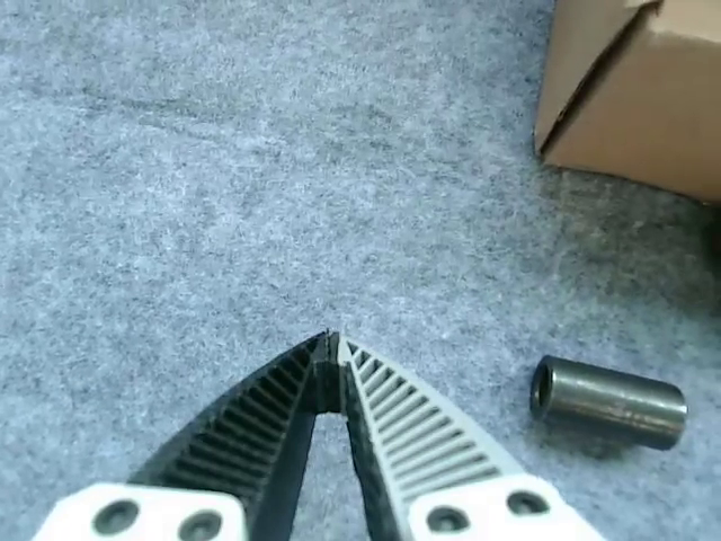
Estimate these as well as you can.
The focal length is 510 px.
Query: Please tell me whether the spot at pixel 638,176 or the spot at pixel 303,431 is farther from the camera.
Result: The spot at pixel 638,176.
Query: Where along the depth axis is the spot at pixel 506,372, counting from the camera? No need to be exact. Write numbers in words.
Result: Fourteen centimetres.
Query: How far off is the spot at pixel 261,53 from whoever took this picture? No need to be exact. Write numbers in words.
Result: Seventeen centimetres.
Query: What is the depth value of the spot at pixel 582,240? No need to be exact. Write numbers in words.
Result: Fifteen centimetres.
